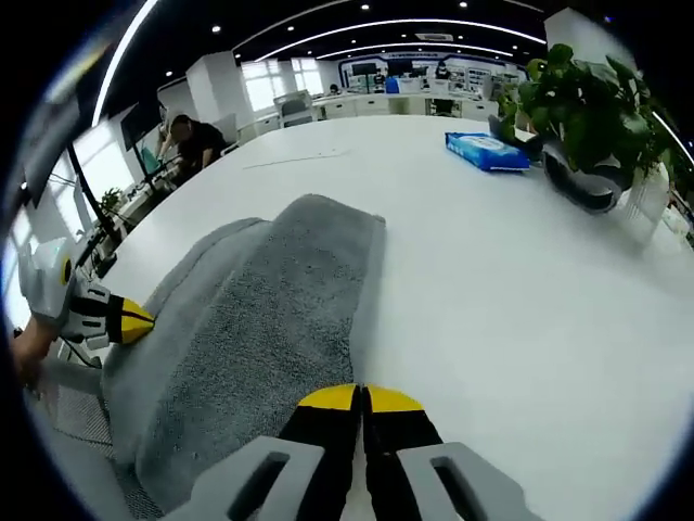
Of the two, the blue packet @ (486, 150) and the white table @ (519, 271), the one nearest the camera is the white table.
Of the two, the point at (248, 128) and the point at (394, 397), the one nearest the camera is the point at (394, 397).
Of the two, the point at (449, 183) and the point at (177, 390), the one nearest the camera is the point at (177, 390).
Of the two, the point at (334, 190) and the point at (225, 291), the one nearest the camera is the point at (225, 291).
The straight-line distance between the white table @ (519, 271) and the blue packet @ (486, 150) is 26 cm.
